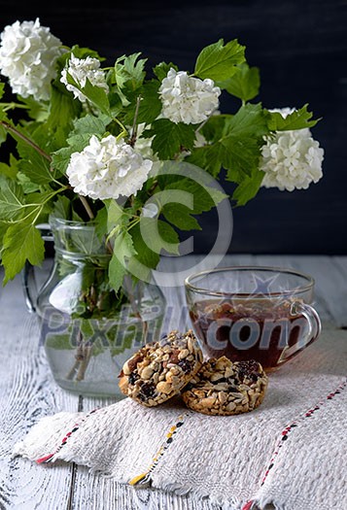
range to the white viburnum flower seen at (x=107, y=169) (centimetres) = 88
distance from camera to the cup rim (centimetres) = 104
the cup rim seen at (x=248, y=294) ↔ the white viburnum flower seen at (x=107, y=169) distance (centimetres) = 22
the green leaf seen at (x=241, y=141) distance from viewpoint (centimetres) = 98
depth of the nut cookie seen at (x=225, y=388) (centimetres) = 93
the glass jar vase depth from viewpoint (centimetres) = 103
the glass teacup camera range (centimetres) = 102
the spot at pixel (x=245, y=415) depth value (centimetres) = 92
